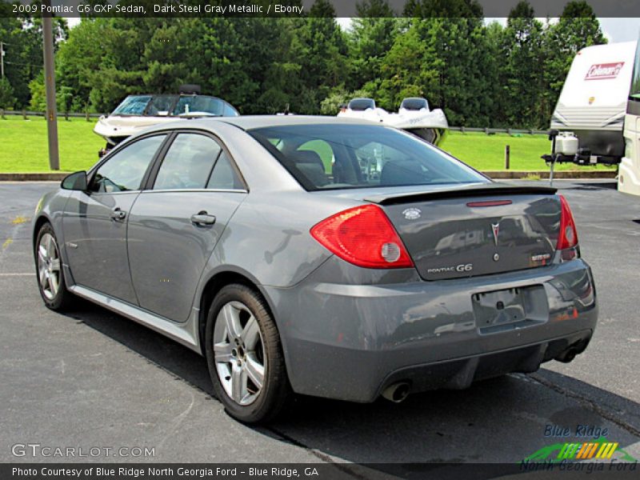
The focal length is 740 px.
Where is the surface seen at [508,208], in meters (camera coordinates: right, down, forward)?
(0.89, -0.15, 3.50)

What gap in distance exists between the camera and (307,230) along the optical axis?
3287 mm

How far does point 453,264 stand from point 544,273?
543 mm

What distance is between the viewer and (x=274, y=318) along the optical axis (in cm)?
337

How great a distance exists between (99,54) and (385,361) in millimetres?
79657

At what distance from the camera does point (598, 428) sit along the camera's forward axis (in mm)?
3576

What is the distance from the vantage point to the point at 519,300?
3.39m

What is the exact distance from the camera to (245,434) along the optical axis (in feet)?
11.4

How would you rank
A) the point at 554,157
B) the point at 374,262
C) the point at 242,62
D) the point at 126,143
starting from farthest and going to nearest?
the point at 242,62, the point at 554,157, the point at 126,143, the point at 374,262

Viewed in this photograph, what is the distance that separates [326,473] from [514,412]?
120 centimetres

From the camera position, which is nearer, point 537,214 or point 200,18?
point 537,214

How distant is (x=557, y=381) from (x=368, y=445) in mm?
1451

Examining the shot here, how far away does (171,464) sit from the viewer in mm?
3148

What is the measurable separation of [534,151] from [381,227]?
31.4 metres

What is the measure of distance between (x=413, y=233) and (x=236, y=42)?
71.6 metres

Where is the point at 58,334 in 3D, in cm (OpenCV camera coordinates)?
(-182, 66, 514)

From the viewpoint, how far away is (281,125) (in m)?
4.35

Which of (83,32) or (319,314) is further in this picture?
(83,32)

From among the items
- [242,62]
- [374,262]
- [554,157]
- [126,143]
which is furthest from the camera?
[242,62]

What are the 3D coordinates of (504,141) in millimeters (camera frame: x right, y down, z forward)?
(10794, -5784, 43375)

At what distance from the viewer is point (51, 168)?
17.8 meters

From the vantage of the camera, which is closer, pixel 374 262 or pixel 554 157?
pixel 374 262

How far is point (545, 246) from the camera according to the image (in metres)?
3.60
